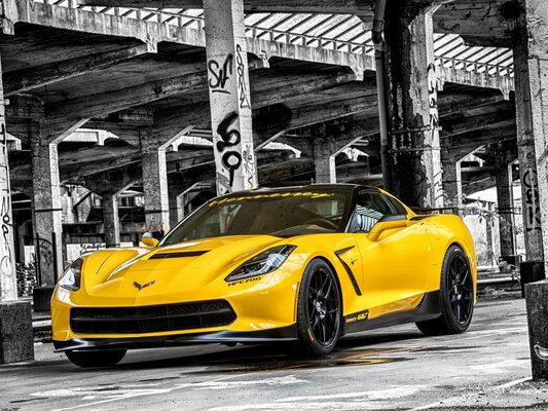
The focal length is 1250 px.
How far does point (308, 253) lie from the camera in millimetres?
8956

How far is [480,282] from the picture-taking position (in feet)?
103

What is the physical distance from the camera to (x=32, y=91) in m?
39.3

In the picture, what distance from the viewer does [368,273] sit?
32.1 ft

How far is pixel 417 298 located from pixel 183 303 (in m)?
2.60

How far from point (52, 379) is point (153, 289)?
3.09 feet

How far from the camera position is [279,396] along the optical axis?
6606 mm

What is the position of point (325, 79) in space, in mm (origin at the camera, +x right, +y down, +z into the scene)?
(1662, -4071, 40486)

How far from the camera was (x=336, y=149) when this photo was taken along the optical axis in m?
54.2

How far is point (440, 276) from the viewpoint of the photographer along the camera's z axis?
10.9 meters

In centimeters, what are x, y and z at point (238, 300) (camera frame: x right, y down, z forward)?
(-25, 65, 858)

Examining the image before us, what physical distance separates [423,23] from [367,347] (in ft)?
27.3

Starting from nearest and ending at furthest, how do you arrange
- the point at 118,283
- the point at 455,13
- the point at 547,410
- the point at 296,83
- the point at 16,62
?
the point at 547,410 → the point at 118,283 → the point at 455,13 → the point at 16,62 → the point at 296,83

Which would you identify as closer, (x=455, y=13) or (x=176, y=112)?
(x=455, y=13)

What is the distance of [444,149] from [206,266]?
52.8 metres

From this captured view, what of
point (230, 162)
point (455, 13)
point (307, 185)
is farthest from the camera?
point (455, 13)

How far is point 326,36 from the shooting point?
40705mm

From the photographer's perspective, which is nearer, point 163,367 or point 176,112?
point 163,367

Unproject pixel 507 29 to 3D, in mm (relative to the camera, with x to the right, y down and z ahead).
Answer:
(4987, -3768, 26798)

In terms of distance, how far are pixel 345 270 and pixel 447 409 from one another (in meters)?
3.76

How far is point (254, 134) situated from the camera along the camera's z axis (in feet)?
159

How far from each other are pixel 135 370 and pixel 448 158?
54.0m

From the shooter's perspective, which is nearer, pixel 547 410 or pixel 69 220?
pixel 547 410
